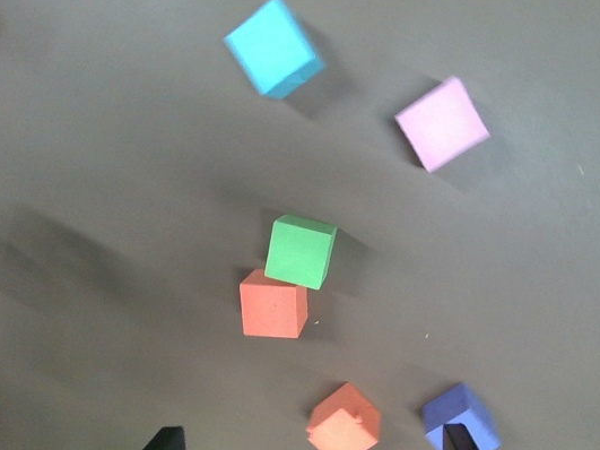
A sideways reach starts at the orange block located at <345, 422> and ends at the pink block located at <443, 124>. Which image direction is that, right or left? right
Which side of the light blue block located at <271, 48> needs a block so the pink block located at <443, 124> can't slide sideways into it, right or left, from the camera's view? right
